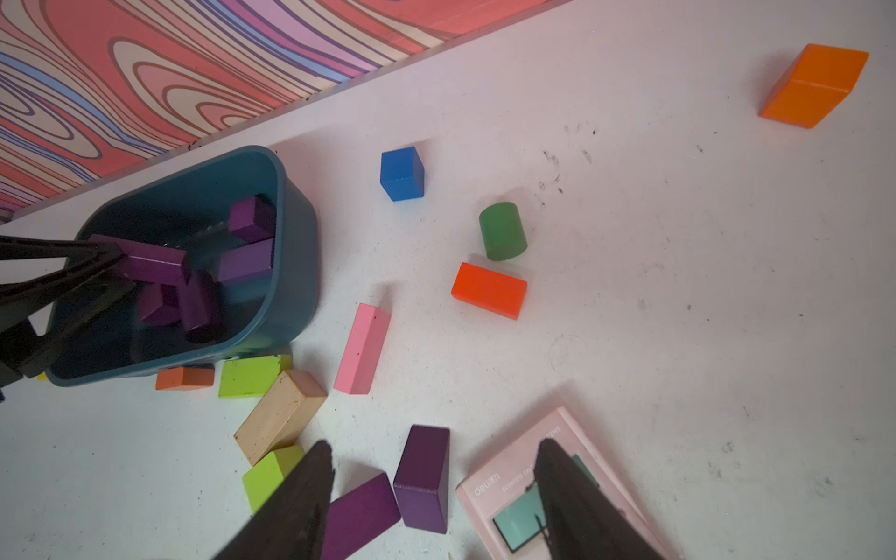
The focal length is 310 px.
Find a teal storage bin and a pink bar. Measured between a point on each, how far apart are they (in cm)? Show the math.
Teal storage bin: at (175, 213), depth ≈ 32.6 cm
Pink bar: at (371, 319), depth ≈ 23.3 cm
Gap in the image plane ≈ 24.0 cm
Depth gap = 32.6 - 23.3 = 9.3 cm
Total distance = √(gap in the image plane² + depth gap²) = √(24.0² + 9.3²) = 25.7 cm
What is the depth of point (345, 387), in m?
0.224
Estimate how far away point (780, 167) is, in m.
0.211
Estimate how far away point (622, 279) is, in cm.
21.9
